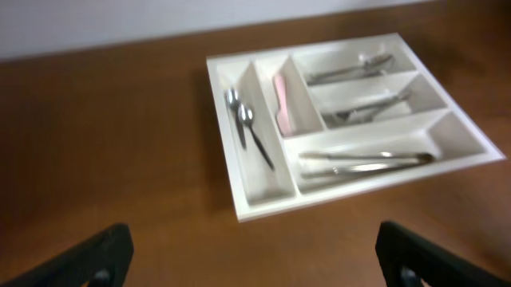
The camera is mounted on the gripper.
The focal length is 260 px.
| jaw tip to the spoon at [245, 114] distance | 40.4 centimetres. |
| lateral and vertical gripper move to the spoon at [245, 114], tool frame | Left 2.1 centimetres, down 9.3 centimetres. |
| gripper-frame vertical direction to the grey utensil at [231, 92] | Down. |
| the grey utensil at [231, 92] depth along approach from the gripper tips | 43.4 centimetres. |
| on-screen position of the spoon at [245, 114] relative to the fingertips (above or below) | Above. |
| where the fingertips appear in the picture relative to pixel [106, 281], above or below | Above. |
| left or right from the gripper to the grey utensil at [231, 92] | Left. |
